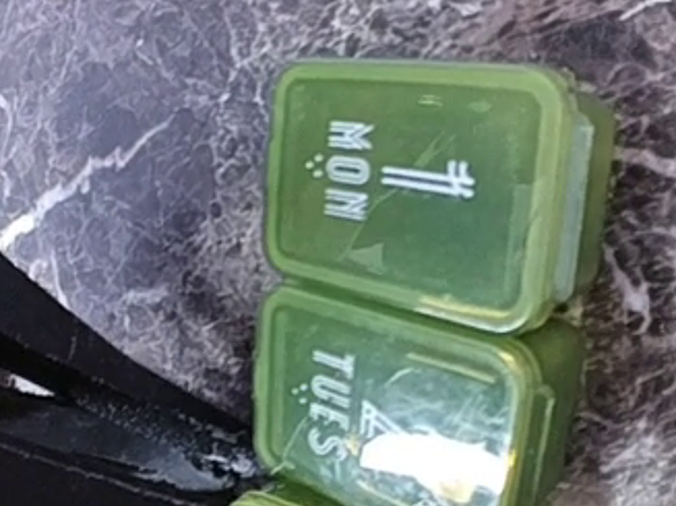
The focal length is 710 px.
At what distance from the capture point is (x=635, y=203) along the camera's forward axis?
0.279ft

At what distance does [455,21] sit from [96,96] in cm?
9.8

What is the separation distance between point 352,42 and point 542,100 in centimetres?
5.0

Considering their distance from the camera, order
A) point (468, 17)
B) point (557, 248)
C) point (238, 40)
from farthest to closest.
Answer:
point (238, 40)
point (468, 17)
point (557, 248)

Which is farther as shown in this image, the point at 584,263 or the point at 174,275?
the point at 174,275

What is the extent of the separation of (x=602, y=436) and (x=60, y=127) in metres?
0.150

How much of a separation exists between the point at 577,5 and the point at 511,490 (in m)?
0.063

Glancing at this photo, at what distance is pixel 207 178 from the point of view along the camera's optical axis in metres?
0.138

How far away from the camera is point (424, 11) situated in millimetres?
103

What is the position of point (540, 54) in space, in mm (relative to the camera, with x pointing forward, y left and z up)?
(92, -27, 27)

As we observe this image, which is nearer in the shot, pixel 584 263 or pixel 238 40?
pixel 584 263

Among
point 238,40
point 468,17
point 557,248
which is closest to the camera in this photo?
point 557,248

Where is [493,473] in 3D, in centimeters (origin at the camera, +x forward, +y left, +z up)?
(7.6, -1.7, -2.5)

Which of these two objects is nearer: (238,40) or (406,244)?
(406,244)

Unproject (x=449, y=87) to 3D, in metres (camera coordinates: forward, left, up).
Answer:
(0.075, -0.012, 0.018)

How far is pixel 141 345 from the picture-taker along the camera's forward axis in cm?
15.8

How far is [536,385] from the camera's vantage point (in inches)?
2.89

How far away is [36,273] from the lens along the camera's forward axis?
190mm

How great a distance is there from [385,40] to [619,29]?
38 mm

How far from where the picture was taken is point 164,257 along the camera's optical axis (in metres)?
0.149

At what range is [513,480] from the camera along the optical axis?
2.95 inches

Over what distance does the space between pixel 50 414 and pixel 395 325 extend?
6.4 centimetres

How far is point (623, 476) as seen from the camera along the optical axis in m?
0.088
